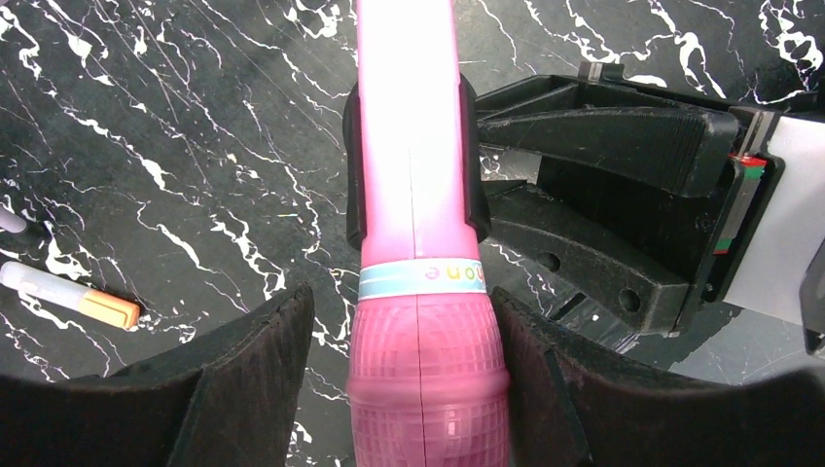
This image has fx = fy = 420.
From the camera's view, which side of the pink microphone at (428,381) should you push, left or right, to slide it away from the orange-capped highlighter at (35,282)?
left
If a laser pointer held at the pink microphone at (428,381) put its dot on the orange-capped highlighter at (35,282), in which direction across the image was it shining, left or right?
left
